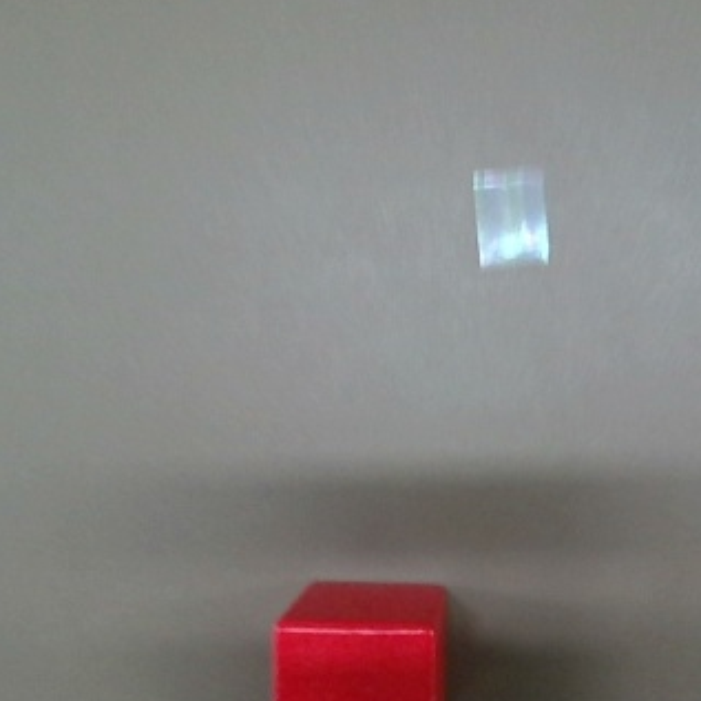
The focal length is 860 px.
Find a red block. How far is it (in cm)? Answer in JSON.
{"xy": [357, 642], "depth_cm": 25.8}
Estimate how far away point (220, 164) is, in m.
0.300
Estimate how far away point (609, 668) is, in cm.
30.6
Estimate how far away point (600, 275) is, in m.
0.298
